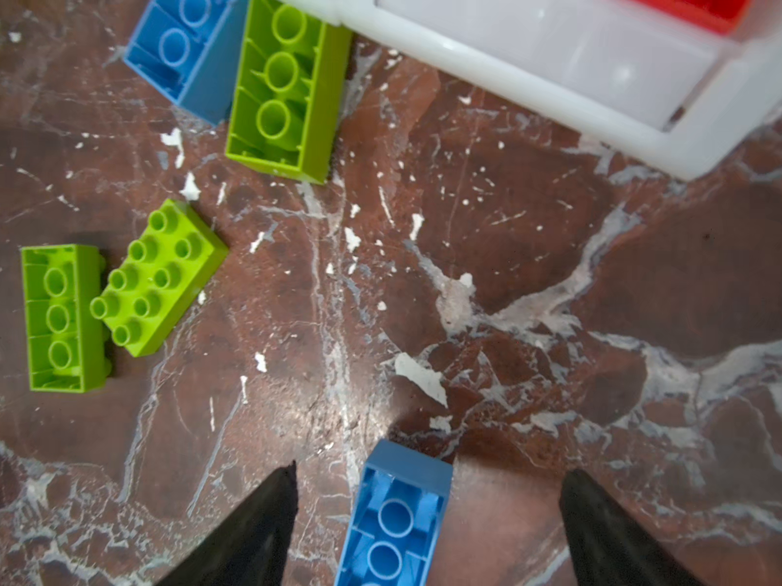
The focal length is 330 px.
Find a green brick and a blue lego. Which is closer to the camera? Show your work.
Green brick: pixel (70, 367), depth ≈ 15.7 cm
Blue lego: pixel (399, 511), depth ≈ 12.0 cm
Comparison: 12.0 < 15.7
Closer: blue lego
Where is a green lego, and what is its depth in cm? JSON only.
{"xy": [294, 52], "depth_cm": 12.1}
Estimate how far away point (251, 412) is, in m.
0.15
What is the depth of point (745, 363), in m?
0.12
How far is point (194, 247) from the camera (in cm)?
14.0
